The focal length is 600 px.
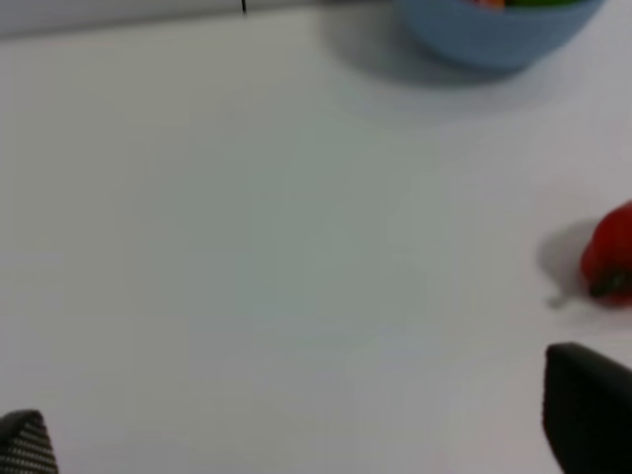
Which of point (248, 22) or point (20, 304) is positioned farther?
point (248, 22)

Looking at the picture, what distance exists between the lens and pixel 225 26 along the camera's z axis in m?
0.63

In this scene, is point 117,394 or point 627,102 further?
point 627,102

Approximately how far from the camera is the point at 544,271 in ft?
1.40

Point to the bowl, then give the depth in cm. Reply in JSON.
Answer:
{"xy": [493, 35], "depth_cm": 50.2}

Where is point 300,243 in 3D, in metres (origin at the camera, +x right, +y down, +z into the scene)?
(-0.011, 0.007, 0.443)

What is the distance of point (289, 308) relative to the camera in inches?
15.98

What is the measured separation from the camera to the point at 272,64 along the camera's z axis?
58.7 cm

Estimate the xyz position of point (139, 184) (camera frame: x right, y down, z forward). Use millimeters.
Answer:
(-140, -39, 481)

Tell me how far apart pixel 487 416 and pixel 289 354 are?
0.12m

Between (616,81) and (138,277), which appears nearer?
(138,277)

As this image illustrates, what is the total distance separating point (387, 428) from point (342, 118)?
0.28m

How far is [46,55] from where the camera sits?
1.951 ft

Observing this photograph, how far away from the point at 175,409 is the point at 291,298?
10.4 cm

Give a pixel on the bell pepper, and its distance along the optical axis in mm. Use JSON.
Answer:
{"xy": [610, 253], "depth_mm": 392}

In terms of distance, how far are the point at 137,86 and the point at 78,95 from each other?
53mm

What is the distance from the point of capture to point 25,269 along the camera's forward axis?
1.402 feet

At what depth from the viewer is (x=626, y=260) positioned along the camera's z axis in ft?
1.26

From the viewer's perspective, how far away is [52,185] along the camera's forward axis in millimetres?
481
